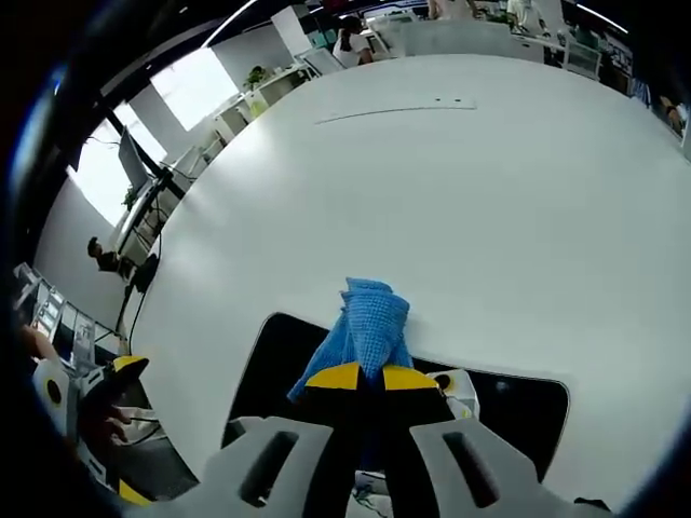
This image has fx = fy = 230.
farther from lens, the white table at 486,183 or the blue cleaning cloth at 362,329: the white table
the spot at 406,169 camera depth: 22 cm
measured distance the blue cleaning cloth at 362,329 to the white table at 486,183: 17 cm
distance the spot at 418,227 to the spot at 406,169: 8 cm
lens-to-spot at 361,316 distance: 11 cm
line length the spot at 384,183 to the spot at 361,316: 15 cm
